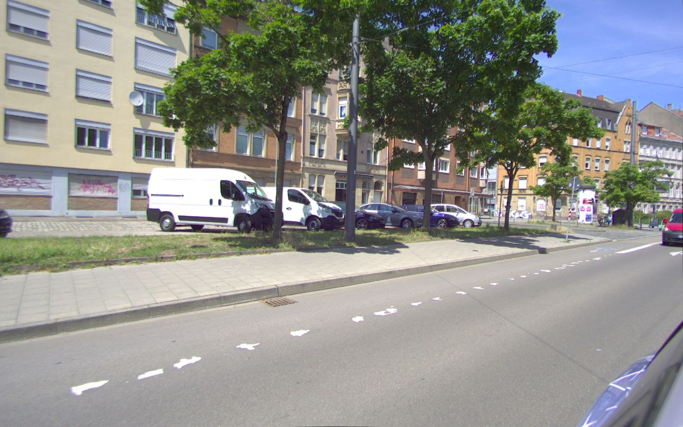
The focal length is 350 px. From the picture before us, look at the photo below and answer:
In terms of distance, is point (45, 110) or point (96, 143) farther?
point (96, 143)

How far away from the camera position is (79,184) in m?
20.6

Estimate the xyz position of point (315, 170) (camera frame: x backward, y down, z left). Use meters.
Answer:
(-31.38, -3.33, 1.88)

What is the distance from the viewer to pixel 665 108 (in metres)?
70.5

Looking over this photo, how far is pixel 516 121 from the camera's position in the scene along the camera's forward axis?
1602 centimetres

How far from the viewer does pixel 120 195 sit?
2193 centimetres

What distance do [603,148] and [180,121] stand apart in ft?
229

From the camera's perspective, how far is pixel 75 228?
14348mm

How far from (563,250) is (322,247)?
9.73 metres

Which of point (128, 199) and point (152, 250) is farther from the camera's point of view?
point (128, 199)

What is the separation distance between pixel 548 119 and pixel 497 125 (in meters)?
2.18

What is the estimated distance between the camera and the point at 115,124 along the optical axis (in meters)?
21.6

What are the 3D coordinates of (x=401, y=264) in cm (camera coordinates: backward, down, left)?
(-847, 127, -154)

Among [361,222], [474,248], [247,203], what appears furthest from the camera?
[361,222]

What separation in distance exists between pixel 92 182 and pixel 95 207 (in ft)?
4.69

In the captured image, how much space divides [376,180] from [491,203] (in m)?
52.5

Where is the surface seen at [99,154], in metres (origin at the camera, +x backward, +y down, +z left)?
(-21.10, -3.15, 14.20)

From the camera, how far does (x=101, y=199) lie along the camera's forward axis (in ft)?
69.9

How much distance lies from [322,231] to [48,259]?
9.36m

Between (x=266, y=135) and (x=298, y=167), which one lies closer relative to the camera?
(x=266, y=135)

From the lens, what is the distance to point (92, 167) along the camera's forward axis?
20.9 m

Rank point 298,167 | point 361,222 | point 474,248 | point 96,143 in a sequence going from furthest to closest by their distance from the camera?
point 298,167, point 96,143, point 361,222, point 474,248

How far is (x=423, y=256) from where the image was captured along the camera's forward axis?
9.78m
